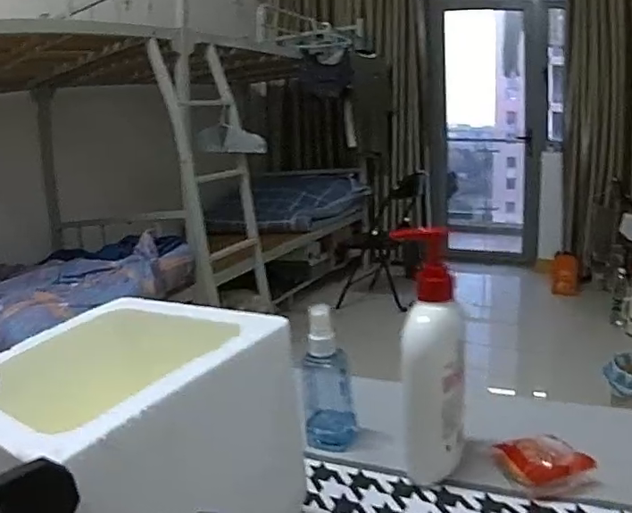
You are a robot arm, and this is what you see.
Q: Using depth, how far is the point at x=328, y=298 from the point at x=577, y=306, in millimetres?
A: 1498mm
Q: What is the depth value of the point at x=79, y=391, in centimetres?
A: 37.0cm
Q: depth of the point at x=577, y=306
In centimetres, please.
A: 293.6cm
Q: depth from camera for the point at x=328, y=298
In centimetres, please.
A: 334.2cm
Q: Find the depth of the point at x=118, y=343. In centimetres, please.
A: 39.4cm
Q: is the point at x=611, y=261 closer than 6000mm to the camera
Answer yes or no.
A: Yes
